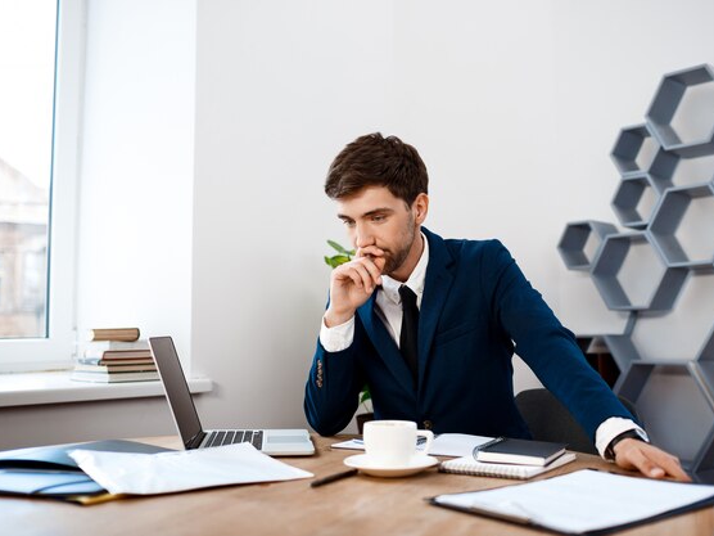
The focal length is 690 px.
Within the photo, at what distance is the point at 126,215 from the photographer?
2.51 m

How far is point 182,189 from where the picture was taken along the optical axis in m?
2.30

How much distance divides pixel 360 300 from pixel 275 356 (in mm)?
927

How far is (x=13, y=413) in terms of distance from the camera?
6.30 ft

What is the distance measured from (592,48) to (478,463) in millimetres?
2347

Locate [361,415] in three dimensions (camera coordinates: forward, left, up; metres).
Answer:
(2.58, -0.02, -0.55)

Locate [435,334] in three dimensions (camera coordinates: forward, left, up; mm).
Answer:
(1704, -195, -165)

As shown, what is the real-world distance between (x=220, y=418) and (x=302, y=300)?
539 mm

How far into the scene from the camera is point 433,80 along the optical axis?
318cm

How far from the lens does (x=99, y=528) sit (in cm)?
82

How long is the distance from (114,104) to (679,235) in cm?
219

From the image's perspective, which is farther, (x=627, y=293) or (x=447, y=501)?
(x=627, y=293)

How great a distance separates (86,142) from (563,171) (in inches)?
77.0

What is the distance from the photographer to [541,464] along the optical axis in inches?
43.0

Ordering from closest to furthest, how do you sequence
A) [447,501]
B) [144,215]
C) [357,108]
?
[447,501] < [144,215] < [357,108]

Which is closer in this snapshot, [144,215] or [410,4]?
[144,215]

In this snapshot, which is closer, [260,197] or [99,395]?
[99,395]

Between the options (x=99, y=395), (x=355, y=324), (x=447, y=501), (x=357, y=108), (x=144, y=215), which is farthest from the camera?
(x=357, y=108)

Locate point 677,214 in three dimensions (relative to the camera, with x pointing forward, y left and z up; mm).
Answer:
(2600, -1219, 205)

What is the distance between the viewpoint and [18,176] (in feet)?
8.41

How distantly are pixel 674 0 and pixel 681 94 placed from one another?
388 millimetres

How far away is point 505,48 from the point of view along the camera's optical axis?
123 inches

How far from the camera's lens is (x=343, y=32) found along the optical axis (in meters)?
2.86
